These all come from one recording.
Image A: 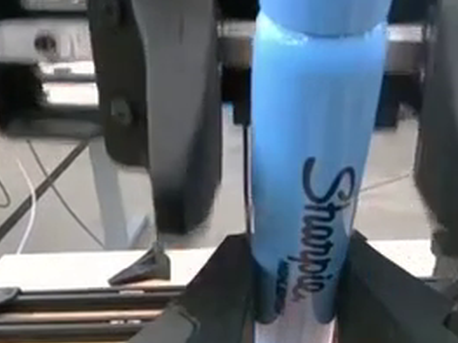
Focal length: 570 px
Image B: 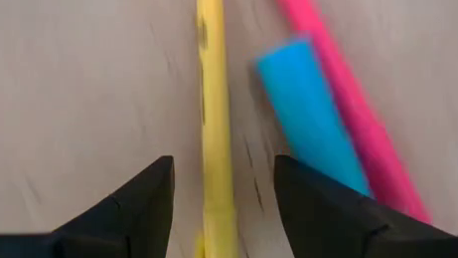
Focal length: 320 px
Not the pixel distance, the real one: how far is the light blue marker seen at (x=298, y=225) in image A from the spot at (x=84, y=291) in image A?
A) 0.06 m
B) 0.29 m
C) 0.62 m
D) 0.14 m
C) 0.62 m
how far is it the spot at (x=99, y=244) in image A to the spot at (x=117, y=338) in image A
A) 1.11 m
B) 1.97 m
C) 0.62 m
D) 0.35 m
B) 1.97 m
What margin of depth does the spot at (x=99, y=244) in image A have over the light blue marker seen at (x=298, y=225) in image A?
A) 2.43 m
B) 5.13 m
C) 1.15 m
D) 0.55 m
A) 2.43 m
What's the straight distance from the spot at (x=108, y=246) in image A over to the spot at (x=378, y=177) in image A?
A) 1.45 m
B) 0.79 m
A) 1.45 m
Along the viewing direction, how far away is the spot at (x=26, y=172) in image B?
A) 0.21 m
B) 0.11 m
B) 0.11 m
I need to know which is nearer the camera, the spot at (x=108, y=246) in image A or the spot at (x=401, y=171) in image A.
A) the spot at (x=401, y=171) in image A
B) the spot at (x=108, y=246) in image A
B) the spot at (x=108, y=246) in image A
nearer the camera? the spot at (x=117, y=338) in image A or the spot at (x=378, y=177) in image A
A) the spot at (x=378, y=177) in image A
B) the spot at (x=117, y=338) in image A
B) the spot at (x=117, y=338) in image A
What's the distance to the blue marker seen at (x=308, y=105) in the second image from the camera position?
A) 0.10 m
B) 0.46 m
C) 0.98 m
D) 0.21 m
A) 0.10 m
